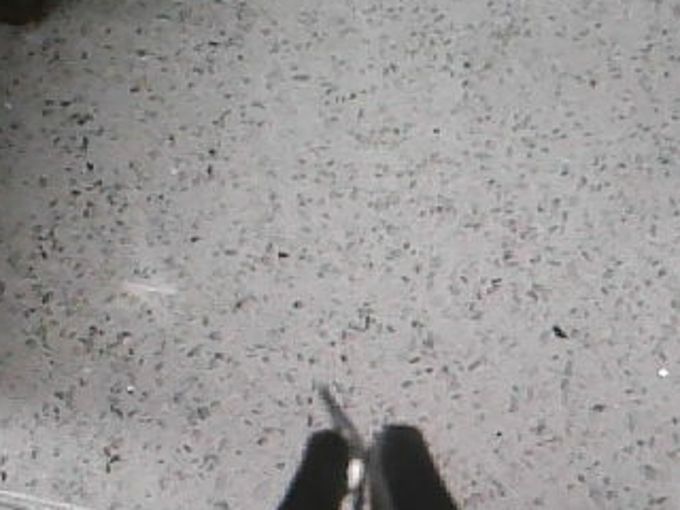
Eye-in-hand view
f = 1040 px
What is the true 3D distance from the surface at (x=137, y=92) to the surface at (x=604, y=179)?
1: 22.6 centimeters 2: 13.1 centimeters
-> 2: 13.1 centimeters
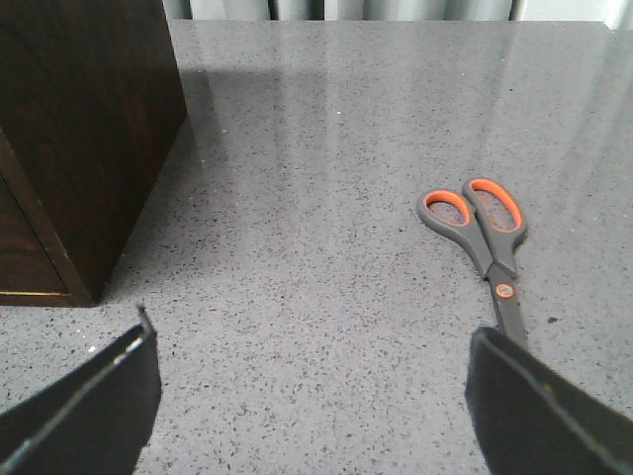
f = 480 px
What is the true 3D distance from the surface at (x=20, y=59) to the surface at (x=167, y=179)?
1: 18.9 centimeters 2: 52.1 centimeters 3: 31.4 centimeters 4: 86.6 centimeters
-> 1: 18.9 centimeters
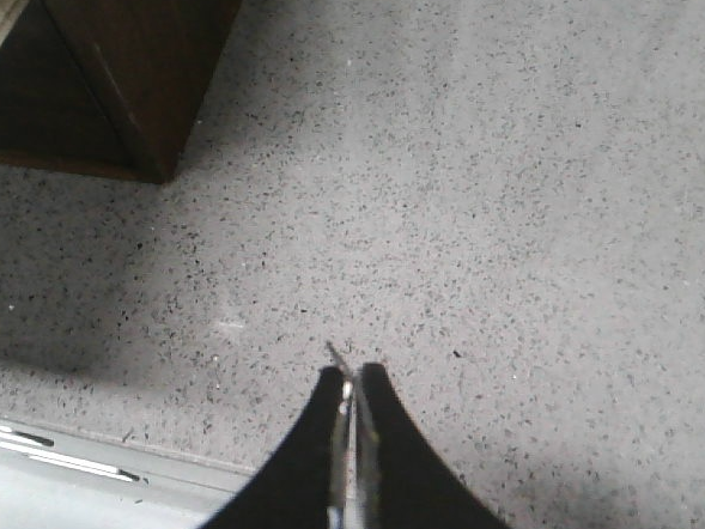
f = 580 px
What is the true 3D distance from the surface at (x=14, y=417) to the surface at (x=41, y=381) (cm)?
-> 1.7 centimeters
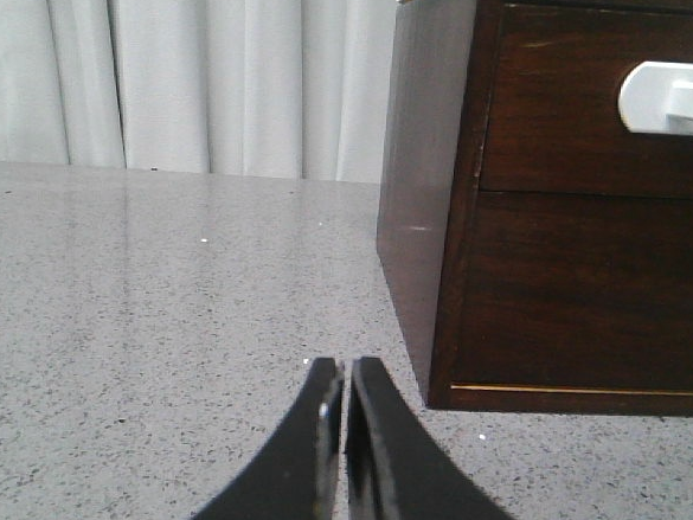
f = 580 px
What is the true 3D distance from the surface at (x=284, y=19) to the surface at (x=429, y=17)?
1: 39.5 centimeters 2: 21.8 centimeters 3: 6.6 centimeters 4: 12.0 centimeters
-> 1: 39.5 centimeters
